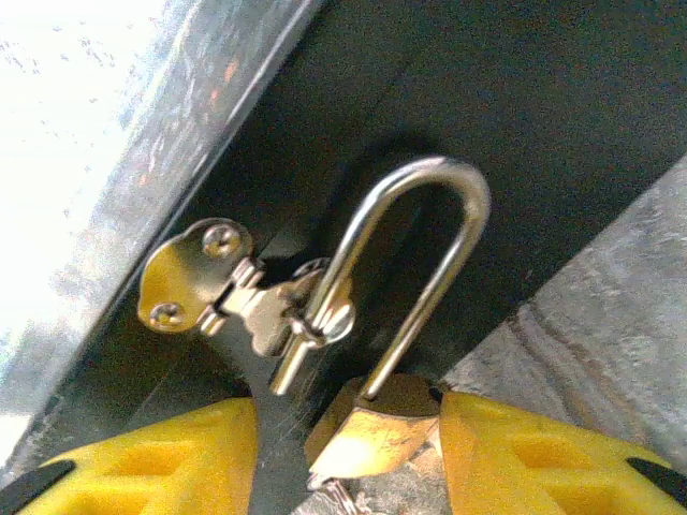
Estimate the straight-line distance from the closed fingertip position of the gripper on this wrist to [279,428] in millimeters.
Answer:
17

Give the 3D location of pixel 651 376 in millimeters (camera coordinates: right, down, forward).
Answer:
(60, 24, 82)

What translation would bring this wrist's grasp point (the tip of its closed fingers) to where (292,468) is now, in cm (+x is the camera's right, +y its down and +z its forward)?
(-1.5, 1.9, 1.5)

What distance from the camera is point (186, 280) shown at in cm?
6.3

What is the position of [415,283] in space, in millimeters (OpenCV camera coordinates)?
(14, 5, 81)

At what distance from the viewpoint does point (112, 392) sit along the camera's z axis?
74 mm

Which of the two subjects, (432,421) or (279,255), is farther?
(432,421)

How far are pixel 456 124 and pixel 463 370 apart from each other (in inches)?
2.64

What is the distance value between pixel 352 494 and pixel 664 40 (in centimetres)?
12.4

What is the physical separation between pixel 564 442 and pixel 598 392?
24 millimetres

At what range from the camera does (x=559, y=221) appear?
0.084 m

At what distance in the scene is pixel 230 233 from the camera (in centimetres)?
6.2

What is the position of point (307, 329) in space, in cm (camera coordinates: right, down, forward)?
(-0.6, 1.2, 7.0)

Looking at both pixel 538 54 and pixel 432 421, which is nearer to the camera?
pixel 538 54

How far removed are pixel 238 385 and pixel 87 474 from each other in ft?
0.093

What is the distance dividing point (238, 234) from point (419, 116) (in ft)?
0.104

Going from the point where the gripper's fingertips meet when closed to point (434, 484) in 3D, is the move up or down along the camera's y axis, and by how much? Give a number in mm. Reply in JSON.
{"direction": "down", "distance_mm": 22}

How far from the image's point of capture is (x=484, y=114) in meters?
0.064

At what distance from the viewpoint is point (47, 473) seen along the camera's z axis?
0.062 m

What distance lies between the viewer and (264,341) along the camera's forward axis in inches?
2.88

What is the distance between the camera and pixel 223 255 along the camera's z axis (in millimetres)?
63

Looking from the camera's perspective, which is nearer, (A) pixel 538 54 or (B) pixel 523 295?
(A) pixel 538 54

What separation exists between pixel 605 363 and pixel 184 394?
8.7 centimetres

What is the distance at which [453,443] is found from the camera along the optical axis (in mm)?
85

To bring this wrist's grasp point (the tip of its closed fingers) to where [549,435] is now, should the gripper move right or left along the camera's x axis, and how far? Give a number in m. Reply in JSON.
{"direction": "right", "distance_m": 0.034}
